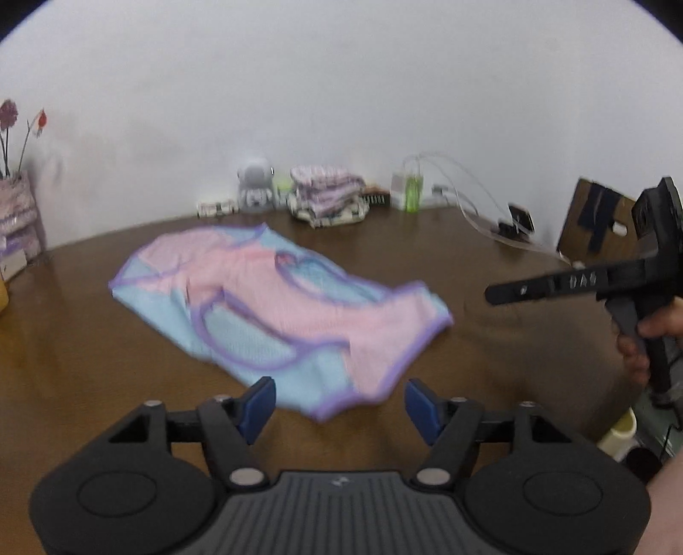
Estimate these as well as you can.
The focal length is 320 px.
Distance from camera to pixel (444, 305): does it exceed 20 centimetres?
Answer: yes
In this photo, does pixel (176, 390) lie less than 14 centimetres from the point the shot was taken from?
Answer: no
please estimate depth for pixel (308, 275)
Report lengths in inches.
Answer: 16.3 inches
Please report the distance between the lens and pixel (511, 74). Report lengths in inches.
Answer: 29.5 inches
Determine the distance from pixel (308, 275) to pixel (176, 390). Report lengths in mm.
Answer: 228 millimetres
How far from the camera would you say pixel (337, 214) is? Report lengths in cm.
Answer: 63.1 centimetres
